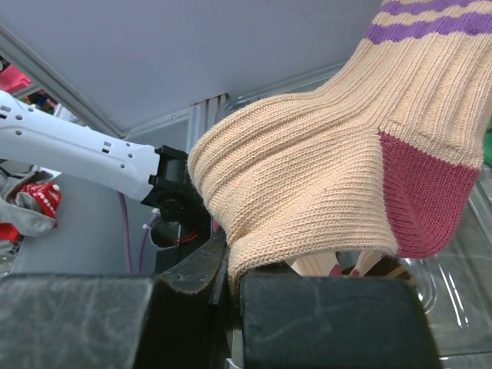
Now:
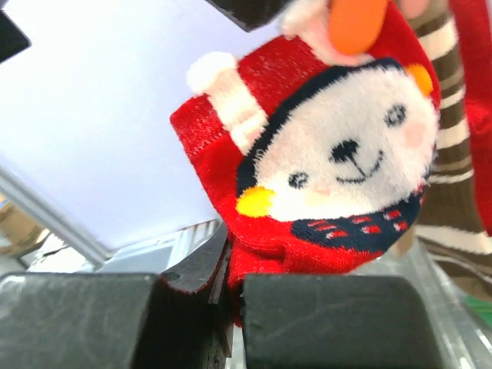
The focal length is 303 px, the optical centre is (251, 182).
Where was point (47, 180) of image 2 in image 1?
[59, 52]
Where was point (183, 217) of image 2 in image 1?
[195, 92]
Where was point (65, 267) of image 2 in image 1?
[78, 149]
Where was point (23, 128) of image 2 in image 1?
out of view
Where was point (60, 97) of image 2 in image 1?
out of view
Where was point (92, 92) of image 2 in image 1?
out of view
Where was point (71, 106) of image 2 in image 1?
out of view
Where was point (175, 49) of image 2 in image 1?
out of view
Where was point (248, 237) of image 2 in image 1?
moved
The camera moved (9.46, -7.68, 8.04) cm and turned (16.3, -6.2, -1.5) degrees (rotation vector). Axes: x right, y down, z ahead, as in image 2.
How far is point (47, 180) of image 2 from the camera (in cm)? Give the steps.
Same point in image 1: (59, 52)
Lens distortion: small
Corrected for the turn = (59, 52) rotated by (-16.3, 6.2, 1.5) degrees = (116, 146)
Disparity in x = 116 - 47 = 69 px
Pixels from centre = 116 - 251 = -135 px
Depth = (focal length × move right - pixels from centre × move ahead) / disparity = (303 × 9.46 - (-135) × 8.04) / 69 = (2866.38 - (-1085.4)) / 69 = 3951.78 / 69 = 57.3 cm
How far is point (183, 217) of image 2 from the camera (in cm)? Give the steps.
Same point in image 1: (195, 92)
Lens distortion: small
Corrected for the turn = (195, 92) rotated by (-16.3, 6.2, 1.5) degrees = (231, 180)
Disparity in x = 231 - 183 = 48 px
Pixels from centre = 231 - 251 = -20 px
Depth = (focal length × move right - pixels from centre × move ahead) / disparity = (303 × 9.46 - (-20) × 8.04) / 48 = (2866.38 - (-160.8)) / 48 = 3027.18 / 48 = 63.1 cm
